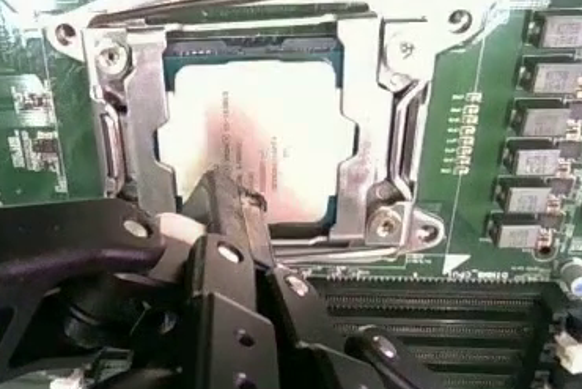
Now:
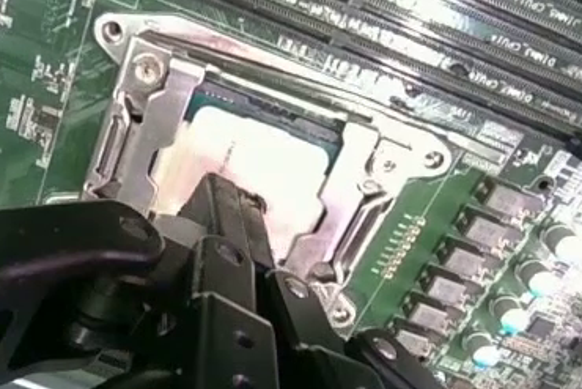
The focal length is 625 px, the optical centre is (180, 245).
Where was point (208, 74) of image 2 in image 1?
[171, 35]
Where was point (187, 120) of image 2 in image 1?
[171, 89]
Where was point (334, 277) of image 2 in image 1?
[400, 195]
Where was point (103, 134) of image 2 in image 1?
[98, 138]
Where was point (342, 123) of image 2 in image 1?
[333, 25]
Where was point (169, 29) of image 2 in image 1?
[116, 6]
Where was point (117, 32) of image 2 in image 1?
[71, 32]
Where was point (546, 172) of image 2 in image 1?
out of view
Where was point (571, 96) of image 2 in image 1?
out of view
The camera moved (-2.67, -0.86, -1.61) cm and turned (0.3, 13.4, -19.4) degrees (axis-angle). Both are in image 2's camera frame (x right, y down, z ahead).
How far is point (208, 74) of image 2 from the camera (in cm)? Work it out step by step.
Same point in image 1: (171, 35)
Lens distortion: small
With the camera's turn undone = (171, 35) rotated by (-0.3, -13.4, 19.4) degrees = (97, 19)
Parallax in x = 97 - 208 = -111 px
Pixels from centre = 97 - 180 = -83 px
Depth = (focal length * move right - pixels from centre * move ahead) / parallax = (625 * (-2.67) - (-83) * (-1.61)) / (-111) = (-1668.75 - 133.63) / (-111) = -1802.38 / (-111) = 16.2 cm
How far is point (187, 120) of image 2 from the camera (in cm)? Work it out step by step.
Same point in image 1: (171, 89)
Lens distortion: small
With the camera's turn undone = (171, 89) rotated by (-0.3, -13.4, 19.4) degrees = (78, 70)
Parallax in x = 78 - 187 = -109 px
Pixels from centre = 78 - 180 = -102 px
Depth = (focal length * move right - pixels from centre * move ahead) / parallax = (625 * (-2.67) - (-102) * (-1.61)) / (-109) = (-1668.75 - 164.22) / (-109) = -1832.97 / (-109) = 16.8 cm
